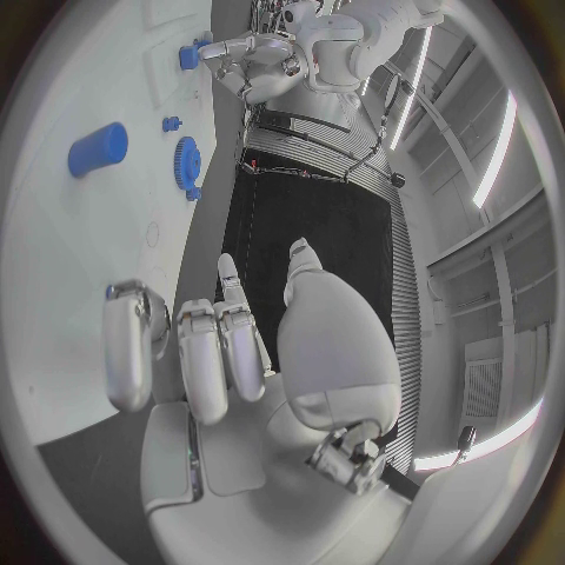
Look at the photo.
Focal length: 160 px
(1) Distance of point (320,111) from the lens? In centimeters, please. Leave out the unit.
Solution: 52.6
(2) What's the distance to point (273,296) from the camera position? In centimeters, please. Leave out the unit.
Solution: 91.0
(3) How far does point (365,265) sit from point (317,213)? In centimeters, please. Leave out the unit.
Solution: 48.9
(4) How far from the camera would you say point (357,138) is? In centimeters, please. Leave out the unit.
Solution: 172.5
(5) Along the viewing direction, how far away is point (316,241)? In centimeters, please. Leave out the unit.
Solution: 101.6
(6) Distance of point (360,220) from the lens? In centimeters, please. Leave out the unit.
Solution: 114.0
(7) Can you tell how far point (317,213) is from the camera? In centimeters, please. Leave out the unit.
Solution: 104.4
